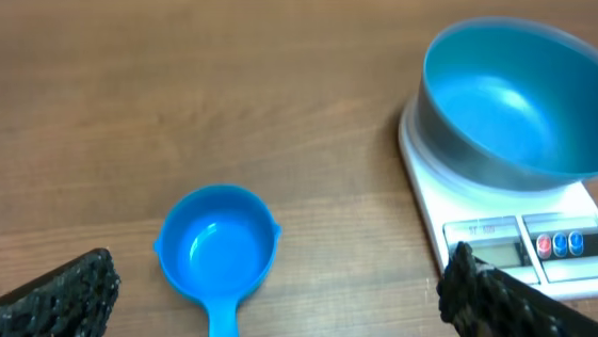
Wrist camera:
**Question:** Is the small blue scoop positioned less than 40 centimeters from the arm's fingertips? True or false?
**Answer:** true

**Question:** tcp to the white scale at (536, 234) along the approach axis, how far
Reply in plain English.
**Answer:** In the gripper's forward direction, the gap from the tips to the white scale measures 16.0 centimeters.

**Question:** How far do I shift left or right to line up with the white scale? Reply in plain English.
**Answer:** Seen from the wrist camera, the white scale is offset from the fingertips by 21.5 centimeters to the right.

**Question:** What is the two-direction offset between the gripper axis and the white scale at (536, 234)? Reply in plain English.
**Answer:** The in-plane displacement from the gripper axis to the white scale at (536, 234) amounts to 21.5 centimeters to the right and 12.5 centimeters down.

